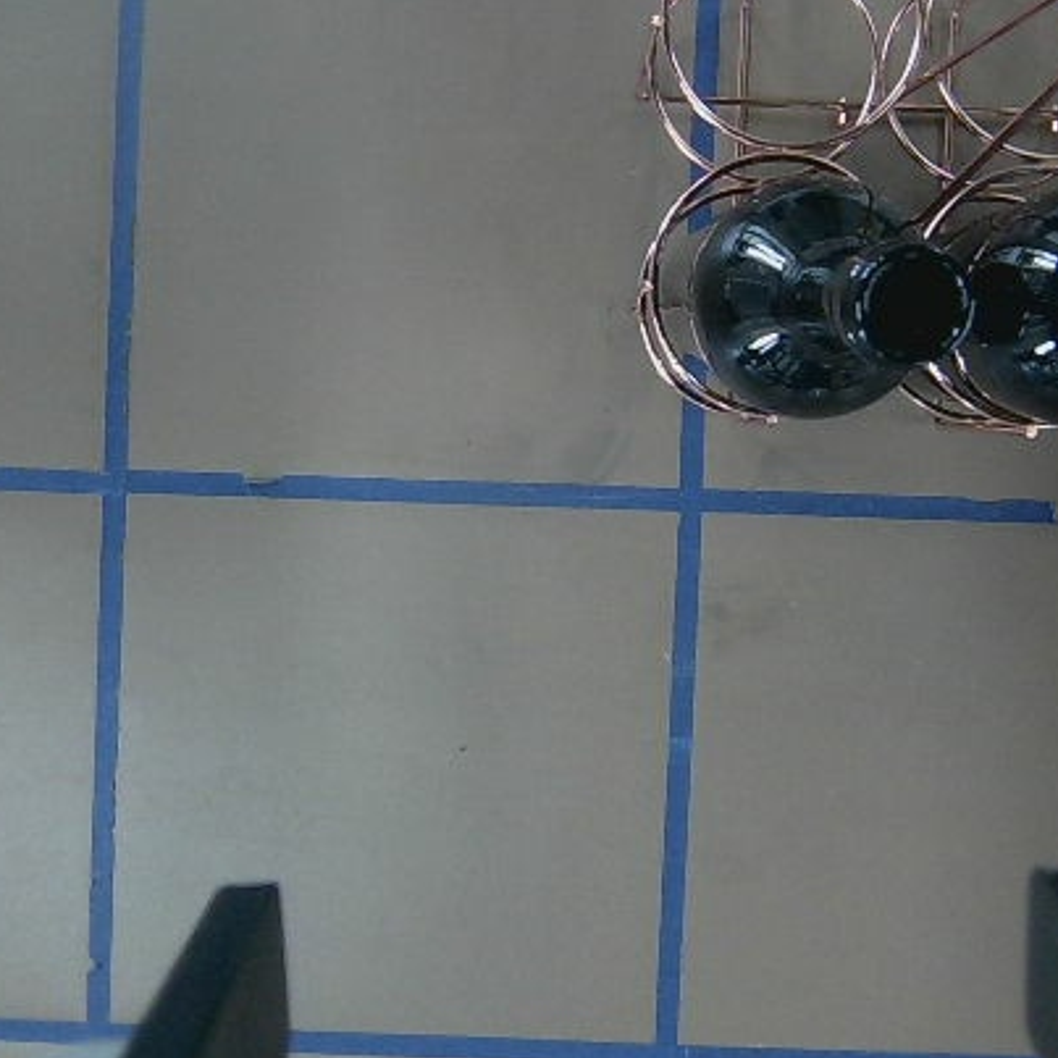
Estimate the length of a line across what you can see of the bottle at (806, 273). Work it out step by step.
Real span ≈ 6.8 cm
Edges: (754, 195), (885, 392)
Span in the image = √((885 - 754)² + (392 - 195)²) = 237 px
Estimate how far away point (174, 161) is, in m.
0.514
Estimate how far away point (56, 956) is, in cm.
52.5
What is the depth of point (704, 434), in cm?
51.6
